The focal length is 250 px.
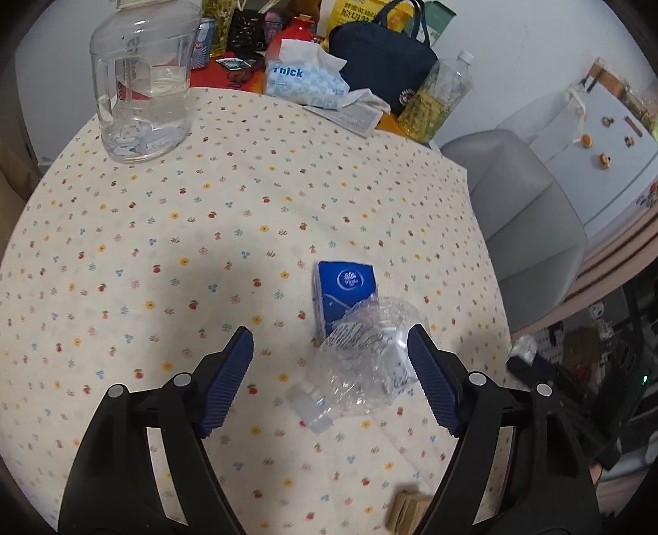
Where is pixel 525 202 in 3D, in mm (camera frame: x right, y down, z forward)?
(489, -153, 476)

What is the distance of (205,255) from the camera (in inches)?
7.82

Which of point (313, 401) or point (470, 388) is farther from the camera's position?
point (313, 401)

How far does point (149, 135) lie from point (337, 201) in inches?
9.14

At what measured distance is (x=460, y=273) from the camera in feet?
1.009

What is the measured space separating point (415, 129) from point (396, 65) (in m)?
0.148

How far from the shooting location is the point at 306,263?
23.1 cm

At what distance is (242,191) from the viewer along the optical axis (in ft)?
0.793

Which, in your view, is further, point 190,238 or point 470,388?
point 190,238

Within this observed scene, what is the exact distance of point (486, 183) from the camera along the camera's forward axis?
516 mm

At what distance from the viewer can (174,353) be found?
15.4 centimetres

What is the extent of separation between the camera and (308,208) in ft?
0.859

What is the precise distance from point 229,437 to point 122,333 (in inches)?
4.43

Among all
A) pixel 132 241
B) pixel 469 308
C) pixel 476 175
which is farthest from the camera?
pixel 476 175

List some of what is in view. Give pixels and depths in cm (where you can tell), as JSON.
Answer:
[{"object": "blue tissue packet", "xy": [344, 294], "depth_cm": 20.7}, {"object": "small cardboard box", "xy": [407, 510]}, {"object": "big clear water jug", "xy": [142, 82]}, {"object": "crushed clear plastic bottle", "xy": [362, 366]}]

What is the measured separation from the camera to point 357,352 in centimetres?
15.8

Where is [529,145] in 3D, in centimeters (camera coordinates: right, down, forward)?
(94.3, -56.0, 81.3)

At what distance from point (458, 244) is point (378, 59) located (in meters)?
0.392
